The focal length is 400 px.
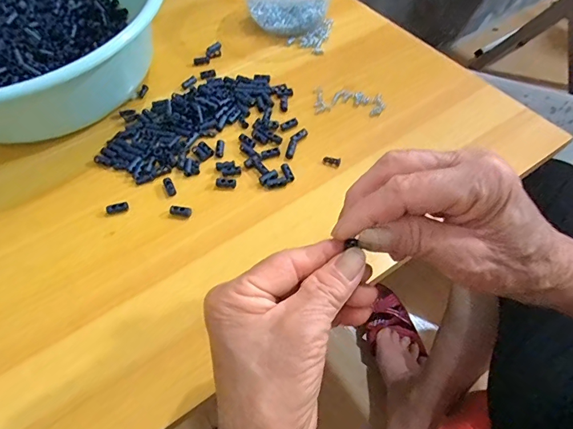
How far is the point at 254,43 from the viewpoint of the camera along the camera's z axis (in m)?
0.501

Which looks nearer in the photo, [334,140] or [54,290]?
[54,290]

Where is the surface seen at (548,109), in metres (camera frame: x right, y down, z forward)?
(0.500, -0.200, 0.772)

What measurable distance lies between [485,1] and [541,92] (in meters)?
0.658

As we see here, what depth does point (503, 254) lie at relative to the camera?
20.3 centimetres

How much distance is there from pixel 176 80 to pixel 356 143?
0.223 metres

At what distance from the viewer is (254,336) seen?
198mm

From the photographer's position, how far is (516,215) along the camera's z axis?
0.200 meters

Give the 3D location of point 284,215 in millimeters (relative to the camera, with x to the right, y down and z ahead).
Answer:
(-2, 1, 360)

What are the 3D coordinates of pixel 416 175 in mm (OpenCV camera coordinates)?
(67, -20, 209)

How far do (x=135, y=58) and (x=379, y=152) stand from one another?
291mm

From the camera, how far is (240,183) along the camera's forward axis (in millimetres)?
379

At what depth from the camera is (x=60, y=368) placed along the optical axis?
289mm

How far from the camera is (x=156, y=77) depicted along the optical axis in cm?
46.9

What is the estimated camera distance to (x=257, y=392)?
0.185 metres

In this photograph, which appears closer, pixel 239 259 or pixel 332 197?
pixel 239 259

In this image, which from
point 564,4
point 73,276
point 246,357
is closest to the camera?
point 246,357

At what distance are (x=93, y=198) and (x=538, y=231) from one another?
35.5 cm

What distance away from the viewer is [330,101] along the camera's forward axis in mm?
437

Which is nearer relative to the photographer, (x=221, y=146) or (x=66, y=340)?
(x=66, y=340)

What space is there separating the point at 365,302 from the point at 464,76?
0.348 meters

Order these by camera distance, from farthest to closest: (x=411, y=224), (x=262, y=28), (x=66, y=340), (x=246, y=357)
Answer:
(x=262, y=28) > (x=66, y=340) > (x=411, y=224) > (x=246, y=357)

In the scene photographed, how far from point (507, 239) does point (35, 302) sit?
13.23 inches
